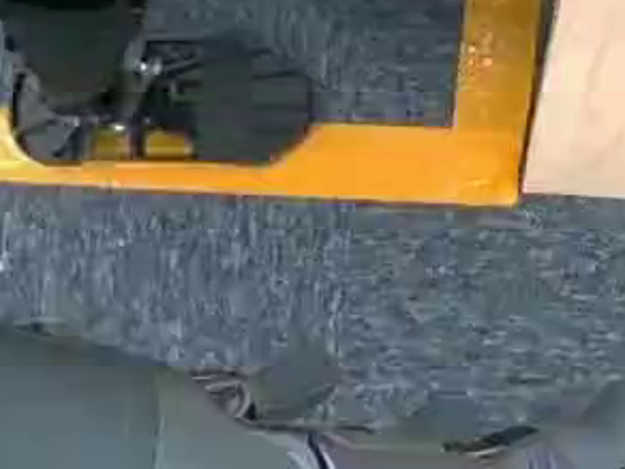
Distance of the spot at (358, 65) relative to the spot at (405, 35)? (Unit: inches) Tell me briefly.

~1.9 inches

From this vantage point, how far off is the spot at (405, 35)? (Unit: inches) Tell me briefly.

Approximately 30.4 inches.

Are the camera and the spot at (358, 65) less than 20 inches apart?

No.

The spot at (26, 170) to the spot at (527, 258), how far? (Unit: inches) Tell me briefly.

Straight line: 17.0 inches.

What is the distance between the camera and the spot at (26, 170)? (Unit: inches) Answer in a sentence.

It's 32.7 inches away.

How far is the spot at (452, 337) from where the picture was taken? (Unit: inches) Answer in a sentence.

That's 29.1 inches.

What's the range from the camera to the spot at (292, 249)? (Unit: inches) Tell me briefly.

30.4 inches from the camera.

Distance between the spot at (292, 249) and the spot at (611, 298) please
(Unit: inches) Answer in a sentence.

That's roughly 10.3 inches.

